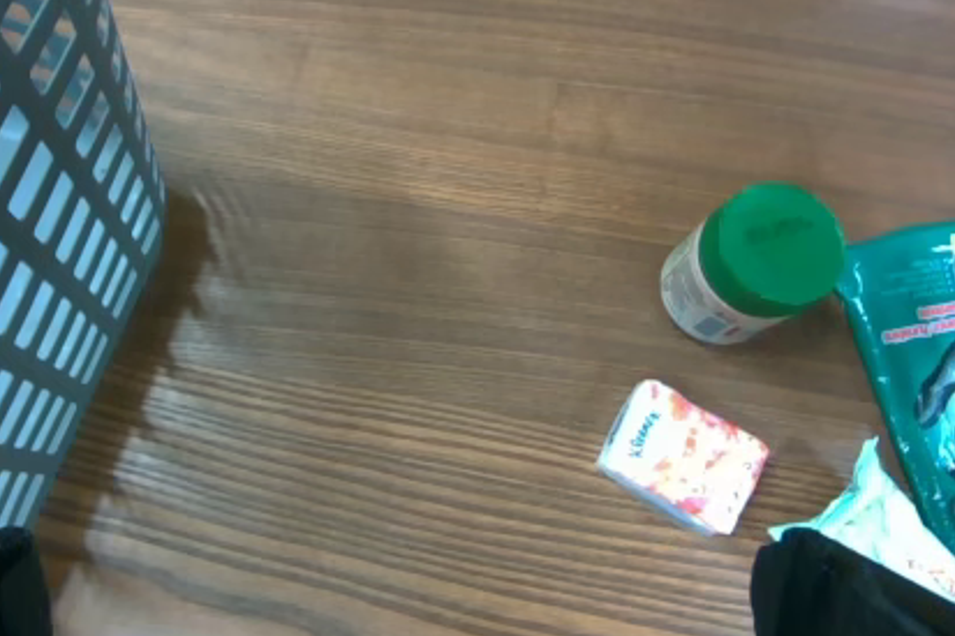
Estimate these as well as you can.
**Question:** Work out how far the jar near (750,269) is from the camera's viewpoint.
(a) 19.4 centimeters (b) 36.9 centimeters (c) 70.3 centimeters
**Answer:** (b) 36.9 centimeters

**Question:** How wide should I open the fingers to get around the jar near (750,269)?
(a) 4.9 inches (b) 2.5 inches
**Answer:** (b) 2.5 inches

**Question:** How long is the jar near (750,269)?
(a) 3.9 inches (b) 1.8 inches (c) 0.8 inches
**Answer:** (a) 3.9 inches

